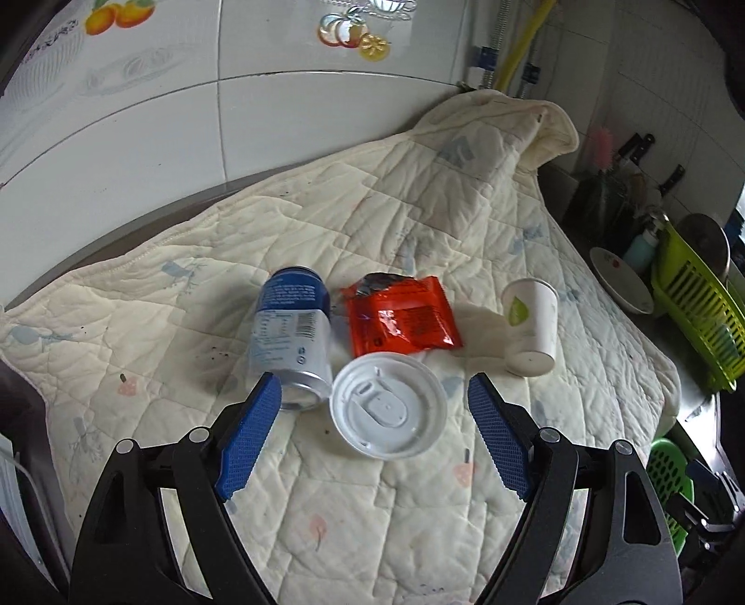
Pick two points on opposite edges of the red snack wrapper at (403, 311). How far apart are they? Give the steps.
True span ≈ 10.8 cm
Edge pixels: (347, 319), (450, 306)
Span in pixels = sqrt((450 - 347)^2 + (319 - 306)^2) = 104 px
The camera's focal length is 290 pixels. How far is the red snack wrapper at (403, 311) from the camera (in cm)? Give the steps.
Distance = focal length * true span / span in pixels = 290 * 10.8 / 104 = 30.1 cm
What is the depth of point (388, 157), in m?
0.321
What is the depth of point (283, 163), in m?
0.273
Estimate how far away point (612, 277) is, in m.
0.443
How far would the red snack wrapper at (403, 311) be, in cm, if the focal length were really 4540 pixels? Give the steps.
Distance = focal length * true span / span in pixels = 4540 * 10.8 / 104 = 471.5 cm
